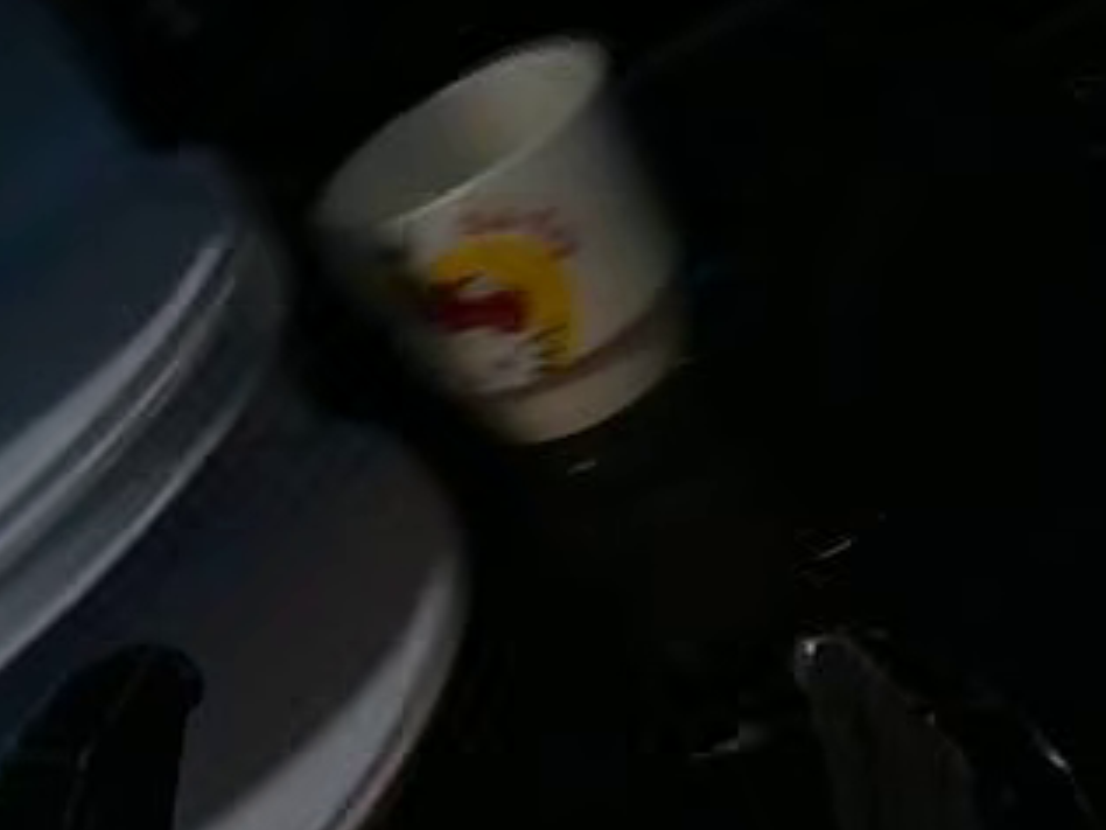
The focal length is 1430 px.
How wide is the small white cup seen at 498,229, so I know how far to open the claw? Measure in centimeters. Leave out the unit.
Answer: 7.9
